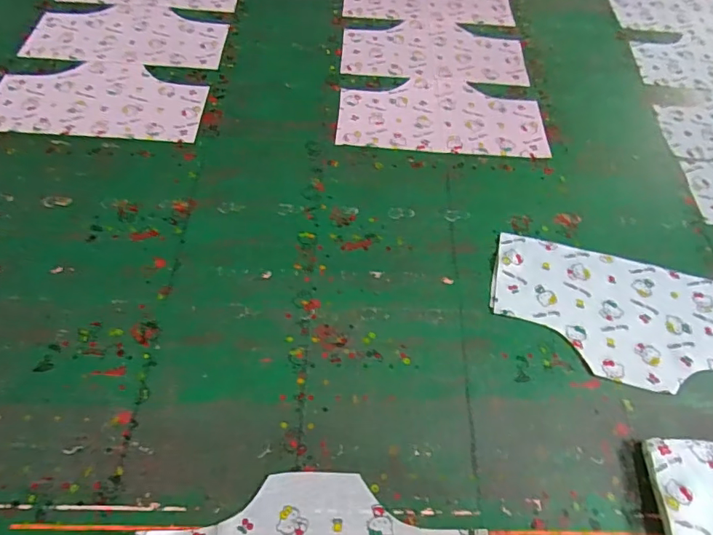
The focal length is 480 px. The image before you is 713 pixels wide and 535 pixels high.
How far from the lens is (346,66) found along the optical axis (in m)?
0.82

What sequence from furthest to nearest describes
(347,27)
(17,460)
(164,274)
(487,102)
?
(347,27)
(487,102)
(164,274)
(17,460)

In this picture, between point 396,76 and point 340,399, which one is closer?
point 340,399

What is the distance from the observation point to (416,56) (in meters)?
0.85

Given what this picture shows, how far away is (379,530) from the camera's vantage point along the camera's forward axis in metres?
0.46

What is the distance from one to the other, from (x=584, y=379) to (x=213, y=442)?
408 mm

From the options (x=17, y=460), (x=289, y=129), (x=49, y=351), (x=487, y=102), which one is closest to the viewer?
(x=17, y=460)

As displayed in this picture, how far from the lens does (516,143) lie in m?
0.75

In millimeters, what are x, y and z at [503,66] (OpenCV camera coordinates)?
(260, -358, 861)

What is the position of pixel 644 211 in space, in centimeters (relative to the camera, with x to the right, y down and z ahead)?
(40.7, -8.0, 69.1)

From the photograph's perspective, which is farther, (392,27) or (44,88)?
(392,27)

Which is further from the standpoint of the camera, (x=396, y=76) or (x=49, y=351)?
(x=396, y=76)

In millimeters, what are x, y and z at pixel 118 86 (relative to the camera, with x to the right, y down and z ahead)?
(-382, -291, 767)

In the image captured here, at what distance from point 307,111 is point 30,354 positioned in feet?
1.62

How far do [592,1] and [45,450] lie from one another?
1.23 metres

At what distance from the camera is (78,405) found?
500 mm

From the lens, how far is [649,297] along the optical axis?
0.62 metres

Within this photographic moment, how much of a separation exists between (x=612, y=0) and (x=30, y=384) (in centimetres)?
123.7

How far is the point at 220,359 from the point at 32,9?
0.79 meters

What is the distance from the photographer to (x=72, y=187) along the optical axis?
0.65m

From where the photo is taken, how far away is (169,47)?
0.83 m

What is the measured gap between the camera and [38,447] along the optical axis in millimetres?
479

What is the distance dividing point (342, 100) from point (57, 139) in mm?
429
